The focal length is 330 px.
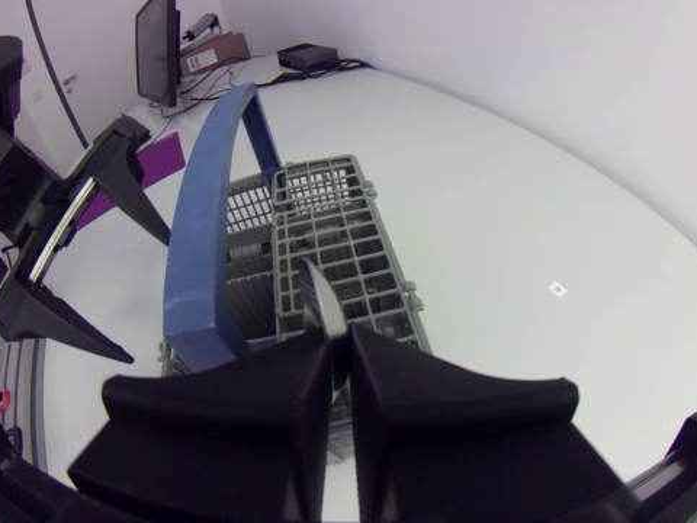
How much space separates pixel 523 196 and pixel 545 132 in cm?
21.1

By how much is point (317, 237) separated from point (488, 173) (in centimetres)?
32.7

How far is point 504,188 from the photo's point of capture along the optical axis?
1.330 ft

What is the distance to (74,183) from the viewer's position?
0.150 metres

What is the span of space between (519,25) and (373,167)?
0.368 m

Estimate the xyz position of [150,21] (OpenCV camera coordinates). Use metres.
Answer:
(-0.652, -0.777, 0.716)

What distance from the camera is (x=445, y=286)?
319 millimetres

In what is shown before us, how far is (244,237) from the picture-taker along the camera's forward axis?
248mm

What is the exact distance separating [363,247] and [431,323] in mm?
127

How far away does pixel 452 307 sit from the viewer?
0.994 feet

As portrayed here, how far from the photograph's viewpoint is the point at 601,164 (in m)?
0.408

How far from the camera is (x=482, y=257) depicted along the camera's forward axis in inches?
13.23

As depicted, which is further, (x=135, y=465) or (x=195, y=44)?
(x=195, y=44)

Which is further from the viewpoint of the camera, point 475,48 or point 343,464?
point 475,48

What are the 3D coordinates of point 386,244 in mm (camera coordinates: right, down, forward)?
(24, -10, 204)

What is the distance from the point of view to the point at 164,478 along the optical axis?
0.030 m

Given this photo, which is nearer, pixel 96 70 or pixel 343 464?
pixel 343 464

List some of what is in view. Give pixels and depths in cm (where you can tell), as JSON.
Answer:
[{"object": "basket", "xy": [328, 218], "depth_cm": 22.9}, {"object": "metal spoon", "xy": [327, 308]}]
